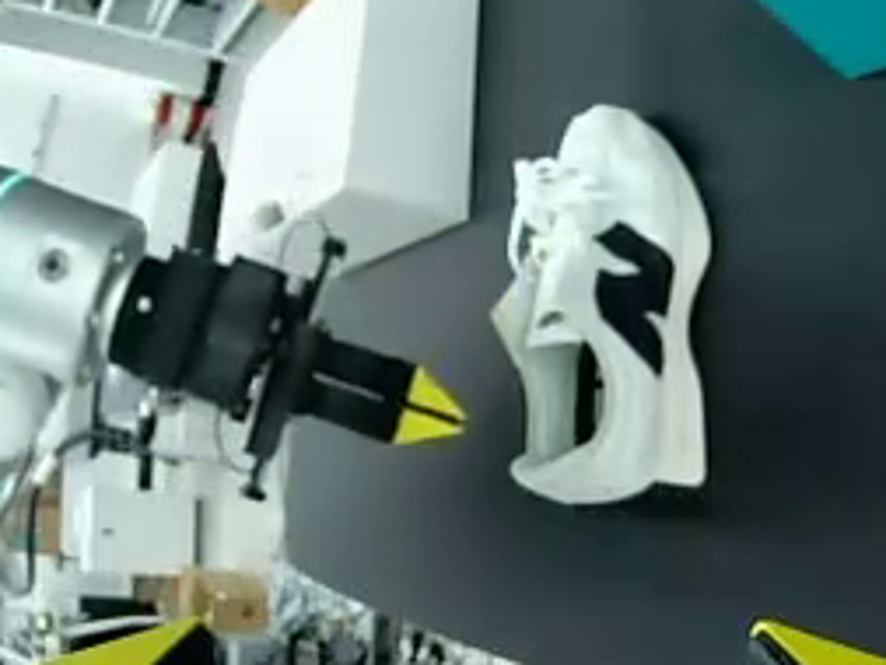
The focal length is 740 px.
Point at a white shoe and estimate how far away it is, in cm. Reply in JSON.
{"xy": [607, 222], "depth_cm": 47.9}
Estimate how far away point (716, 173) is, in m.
0.489
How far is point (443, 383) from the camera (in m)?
0.725
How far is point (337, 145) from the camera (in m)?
0.663
